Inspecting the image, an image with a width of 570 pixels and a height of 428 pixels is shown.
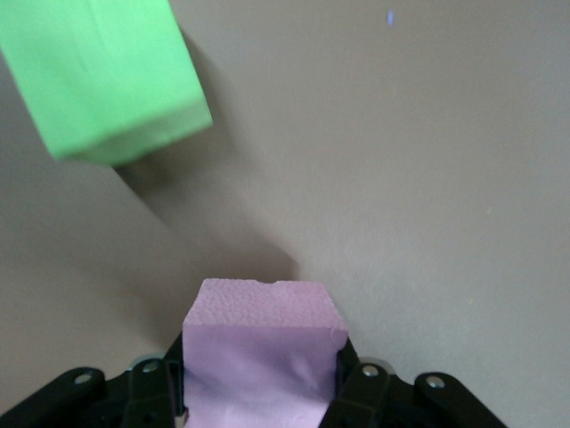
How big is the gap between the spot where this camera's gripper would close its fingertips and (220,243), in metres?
0.062

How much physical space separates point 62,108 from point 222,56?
91 millimetres

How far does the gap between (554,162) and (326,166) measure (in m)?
0.149

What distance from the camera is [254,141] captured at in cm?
19.1

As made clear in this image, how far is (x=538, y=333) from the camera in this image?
8.93 inches

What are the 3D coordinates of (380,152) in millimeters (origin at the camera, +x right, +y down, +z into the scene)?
(54, -38, 201)

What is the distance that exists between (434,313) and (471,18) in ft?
0.586

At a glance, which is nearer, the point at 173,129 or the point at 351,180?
the point at 173,129

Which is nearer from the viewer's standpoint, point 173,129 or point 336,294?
point 173,129

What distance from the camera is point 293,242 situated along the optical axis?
19.9cm

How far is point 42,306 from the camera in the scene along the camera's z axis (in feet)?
0.600

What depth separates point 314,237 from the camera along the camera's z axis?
0.657ft

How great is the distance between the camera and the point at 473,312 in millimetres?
219

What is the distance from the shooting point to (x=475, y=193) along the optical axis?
21.2 centimetres

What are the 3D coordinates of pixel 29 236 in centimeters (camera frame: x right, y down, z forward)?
(-13.5, 1.0, 17.9)

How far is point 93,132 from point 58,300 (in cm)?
11.0

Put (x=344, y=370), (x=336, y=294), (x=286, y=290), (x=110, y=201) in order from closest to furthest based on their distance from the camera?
(x=344, y=370) → (x=286, y=290) → (x=110, y=201) → (x=336, y=294)

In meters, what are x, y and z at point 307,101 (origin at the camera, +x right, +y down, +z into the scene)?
(0.011, -0.065, 0.193)

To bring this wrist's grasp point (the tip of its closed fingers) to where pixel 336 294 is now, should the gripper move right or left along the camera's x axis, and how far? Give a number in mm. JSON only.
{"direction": "right", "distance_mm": 39}

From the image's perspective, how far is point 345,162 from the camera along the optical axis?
199mm

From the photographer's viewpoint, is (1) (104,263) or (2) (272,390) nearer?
(2) (272,390)

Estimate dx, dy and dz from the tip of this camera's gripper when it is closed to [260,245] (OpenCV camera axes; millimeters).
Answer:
(-5, -46, 32)

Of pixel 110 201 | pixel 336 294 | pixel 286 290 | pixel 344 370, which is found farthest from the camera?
pixel 336 294

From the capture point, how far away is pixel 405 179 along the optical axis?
0.672 ft

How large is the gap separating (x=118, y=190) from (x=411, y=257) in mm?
172

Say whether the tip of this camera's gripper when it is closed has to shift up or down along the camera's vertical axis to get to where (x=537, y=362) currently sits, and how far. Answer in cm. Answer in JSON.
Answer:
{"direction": "down", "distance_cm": 3.4}

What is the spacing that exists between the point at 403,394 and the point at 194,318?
0.074 m
